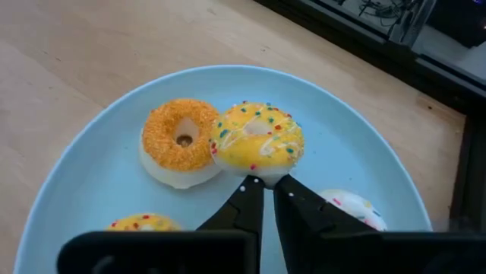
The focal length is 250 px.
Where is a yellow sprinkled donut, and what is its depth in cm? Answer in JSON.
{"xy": [257, 138], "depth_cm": 10.0}
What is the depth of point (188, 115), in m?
0.13
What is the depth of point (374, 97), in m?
0.18
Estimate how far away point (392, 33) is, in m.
0.19
